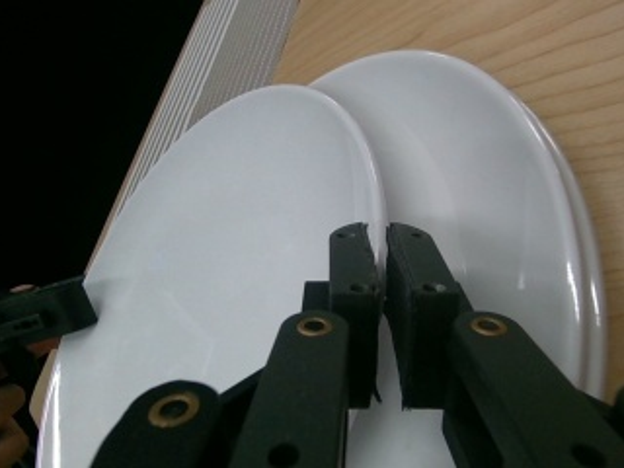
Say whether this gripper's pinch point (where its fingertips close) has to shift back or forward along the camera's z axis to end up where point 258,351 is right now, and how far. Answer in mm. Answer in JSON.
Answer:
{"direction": "forward", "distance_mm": 47}

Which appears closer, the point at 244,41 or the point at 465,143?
the point at 465,143

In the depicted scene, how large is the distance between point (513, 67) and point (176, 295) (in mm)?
176

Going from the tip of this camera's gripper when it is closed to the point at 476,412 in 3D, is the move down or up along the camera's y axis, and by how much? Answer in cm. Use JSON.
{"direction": "down", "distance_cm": 2.1}

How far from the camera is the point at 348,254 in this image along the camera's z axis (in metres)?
0.087

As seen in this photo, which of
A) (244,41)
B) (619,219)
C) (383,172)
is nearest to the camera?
(619,219)

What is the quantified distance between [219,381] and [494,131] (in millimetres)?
137

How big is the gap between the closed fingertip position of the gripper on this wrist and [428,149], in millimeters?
34

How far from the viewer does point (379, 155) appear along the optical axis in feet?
0.442

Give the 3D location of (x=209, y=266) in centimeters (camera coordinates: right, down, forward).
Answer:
(-4.7, 1.5, 20.2)

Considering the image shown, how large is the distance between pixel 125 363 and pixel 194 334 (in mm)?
49

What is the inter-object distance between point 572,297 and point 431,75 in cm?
8.1

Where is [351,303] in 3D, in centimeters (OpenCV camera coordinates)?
(0.7, 1.2, 7.4)

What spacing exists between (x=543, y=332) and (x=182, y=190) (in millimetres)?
187

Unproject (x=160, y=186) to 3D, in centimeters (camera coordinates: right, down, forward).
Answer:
(-7.9, -2.5, 23.0)

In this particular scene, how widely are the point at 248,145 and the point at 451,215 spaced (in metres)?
0.120

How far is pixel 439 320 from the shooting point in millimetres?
71

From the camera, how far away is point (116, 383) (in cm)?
21.3

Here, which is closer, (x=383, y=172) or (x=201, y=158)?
(x=383, y=172)

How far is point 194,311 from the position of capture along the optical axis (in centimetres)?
20.0

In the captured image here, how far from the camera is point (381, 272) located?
9.2cm

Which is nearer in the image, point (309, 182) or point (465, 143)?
point (465, 143)

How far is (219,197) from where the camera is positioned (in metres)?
0.207

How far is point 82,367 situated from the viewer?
0.716 ft

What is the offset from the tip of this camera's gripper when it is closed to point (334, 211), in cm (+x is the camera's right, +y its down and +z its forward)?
(-0.9, -1.4, 3.4)

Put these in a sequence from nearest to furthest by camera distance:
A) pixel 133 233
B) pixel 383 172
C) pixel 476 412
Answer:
pixel 476 412 < pixel 383 172 < pixel 133 233

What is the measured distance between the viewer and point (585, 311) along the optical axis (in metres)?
0.072
